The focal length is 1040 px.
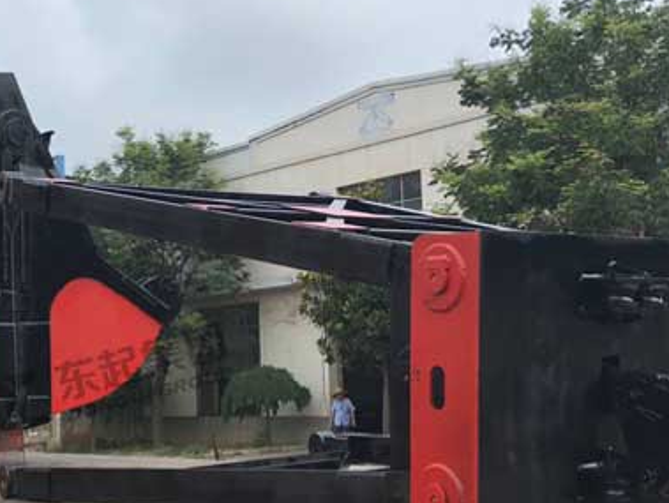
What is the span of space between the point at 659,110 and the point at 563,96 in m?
1.11

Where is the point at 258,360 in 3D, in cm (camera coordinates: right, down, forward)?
(-139, 200, 1891)

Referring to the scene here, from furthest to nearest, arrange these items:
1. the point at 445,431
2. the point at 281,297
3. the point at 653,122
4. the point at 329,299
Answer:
the point at 281,297 > the point at 329,299 > the point at 653,122 > the point at 445,431

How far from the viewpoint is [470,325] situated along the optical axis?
218 cm

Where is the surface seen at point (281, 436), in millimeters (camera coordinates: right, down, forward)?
(-924, 3225, 18028)

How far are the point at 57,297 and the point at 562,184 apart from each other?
8.57 m

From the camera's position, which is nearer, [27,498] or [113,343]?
[27,498]

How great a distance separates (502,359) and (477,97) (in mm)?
12068

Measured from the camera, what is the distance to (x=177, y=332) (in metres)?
18.8

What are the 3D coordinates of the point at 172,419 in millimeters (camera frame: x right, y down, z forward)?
(-3154, 3265, 19972)

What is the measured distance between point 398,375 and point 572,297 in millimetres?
446

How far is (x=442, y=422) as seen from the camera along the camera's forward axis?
2.24 meters

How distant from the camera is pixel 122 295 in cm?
484

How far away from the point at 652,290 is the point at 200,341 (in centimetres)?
1725

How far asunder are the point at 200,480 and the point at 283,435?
15.3m

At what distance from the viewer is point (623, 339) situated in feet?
8.10

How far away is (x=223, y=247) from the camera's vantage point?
2929mm

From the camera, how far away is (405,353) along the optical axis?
2.47 meters

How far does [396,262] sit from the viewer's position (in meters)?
2.51

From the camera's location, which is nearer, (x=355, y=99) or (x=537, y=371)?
(x=537, y=371)

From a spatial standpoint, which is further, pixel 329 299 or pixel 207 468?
pixel 329 299

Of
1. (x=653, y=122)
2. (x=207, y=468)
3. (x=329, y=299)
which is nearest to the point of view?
(x=207, y=468)

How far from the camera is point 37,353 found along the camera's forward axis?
4533mm
